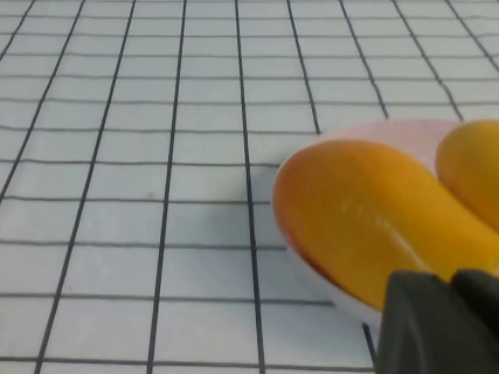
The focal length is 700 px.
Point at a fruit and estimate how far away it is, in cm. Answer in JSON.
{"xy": [364, 210], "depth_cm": 31.2}
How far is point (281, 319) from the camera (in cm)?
33.6
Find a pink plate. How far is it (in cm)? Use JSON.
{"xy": [417, 138], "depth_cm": 44.2}
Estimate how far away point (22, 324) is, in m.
0.341
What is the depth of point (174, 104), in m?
0.519
